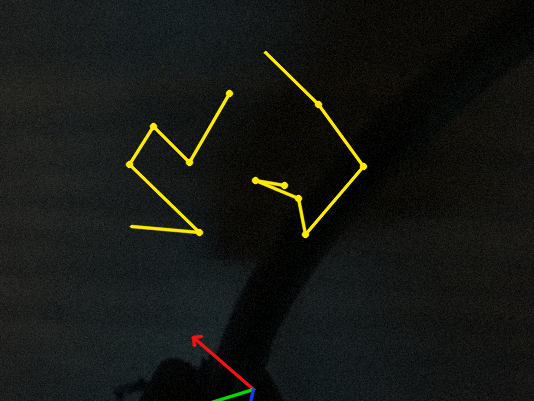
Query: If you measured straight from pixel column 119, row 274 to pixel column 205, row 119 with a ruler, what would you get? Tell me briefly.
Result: Straight line: 3.2 centimetres.
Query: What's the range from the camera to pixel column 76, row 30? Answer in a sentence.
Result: Pixel column 76, row 30 sits about 10.0 centimetres away.
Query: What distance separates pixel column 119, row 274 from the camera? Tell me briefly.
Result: Around 11.7 centimetres.
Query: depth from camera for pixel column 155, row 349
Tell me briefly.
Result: Around 12.3 centimetres.
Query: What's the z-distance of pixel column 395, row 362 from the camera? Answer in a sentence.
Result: That's 12.1 centimetres.
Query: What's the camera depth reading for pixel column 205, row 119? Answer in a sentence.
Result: The depth is 10.5 centimetres.
